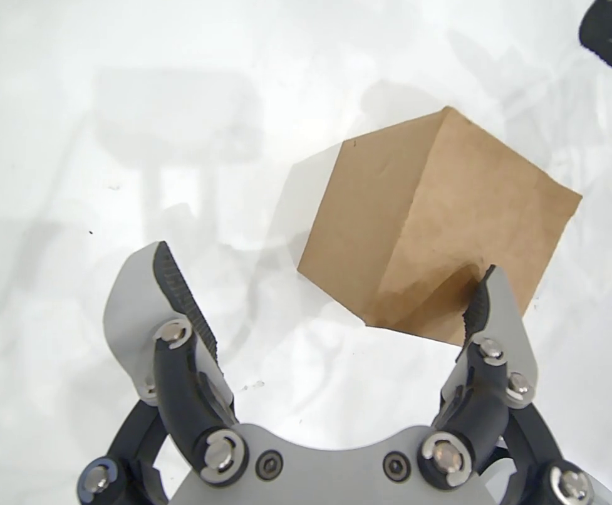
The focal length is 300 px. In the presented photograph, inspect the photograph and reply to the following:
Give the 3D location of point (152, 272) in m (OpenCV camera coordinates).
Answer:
(-0.044, 0.006, 0.088)

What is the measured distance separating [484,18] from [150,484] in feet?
0.945

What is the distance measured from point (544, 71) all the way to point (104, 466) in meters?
0.335

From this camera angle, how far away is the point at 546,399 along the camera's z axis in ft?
1.045

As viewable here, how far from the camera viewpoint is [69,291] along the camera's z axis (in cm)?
14.0

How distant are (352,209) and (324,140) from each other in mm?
54

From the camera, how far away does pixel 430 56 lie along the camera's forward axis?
0.583ft

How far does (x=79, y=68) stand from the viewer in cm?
12.5

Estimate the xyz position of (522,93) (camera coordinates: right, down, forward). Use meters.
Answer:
(0.163, -0.121, 0.208)

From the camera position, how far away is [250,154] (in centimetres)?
15.5

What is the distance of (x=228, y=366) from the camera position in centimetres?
17.4

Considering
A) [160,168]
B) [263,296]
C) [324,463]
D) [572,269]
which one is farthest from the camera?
[572,269]

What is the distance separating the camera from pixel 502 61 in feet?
0.646

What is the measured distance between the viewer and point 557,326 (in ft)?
0.939

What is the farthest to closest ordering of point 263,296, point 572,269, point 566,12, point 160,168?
point 572,269 > point 566,12 > point 263,296 > point 160,168

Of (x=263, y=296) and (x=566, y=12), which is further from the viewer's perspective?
(x=566, y=12)

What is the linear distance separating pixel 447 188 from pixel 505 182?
0.027m

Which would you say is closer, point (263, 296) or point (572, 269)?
point (263, 296)

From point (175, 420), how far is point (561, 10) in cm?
35.5

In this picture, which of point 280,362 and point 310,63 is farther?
point 280,362

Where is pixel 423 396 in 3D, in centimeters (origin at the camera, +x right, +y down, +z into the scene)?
(9.7, 11.9, 23.7)

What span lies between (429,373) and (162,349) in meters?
0.222

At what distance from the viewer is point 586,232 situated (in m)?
0.272
